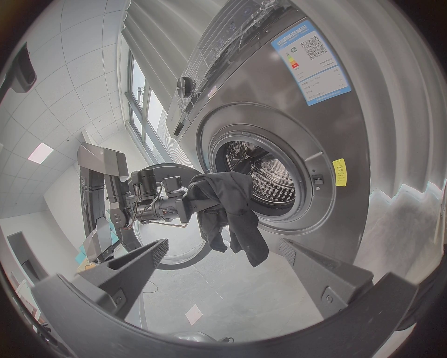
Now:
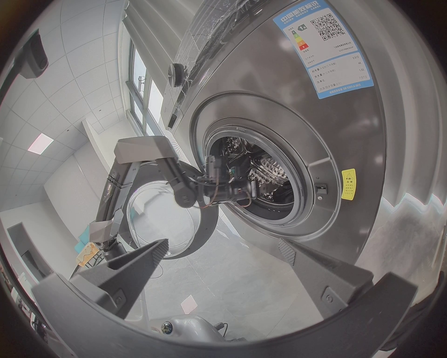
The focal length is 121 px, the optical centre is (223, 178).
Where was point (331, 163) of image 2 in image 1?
[323, 156]
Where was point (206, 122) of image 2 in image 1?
[212, 129]
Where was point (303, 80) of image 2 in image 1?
[295, 91]
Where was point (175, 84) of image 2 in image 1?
[184, 96]
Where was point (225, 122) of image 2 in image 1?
[231, 128]
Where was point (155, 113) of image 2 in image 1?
[154, 124]
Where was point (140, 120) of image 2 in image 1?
[139, 130]
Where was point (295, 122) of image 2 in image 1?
[291, 125]
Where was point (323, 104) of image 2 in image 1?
[312, 109]
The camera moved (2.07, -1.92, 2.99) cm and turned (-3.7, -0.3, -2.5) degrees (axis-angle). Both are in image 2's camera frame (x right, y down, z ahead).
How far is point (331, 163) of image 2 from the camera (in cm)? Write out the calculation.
Same point in image 1: (323, 156)
Lens distortion: too large to triangulate
Estimated depth: about 13.2 cm
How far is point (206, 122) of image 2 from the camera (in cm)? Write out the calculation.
Same point in image 1: (212, 129)
Lens distortion: small
Without the rotation = (212, 129) rotated by (3.7, 0.3, 2.5) degrees = (215, 119)
Parallax in x = 215 - 206 = 9 px, too small to triangulate
Estimated depth: about 28.6 cm
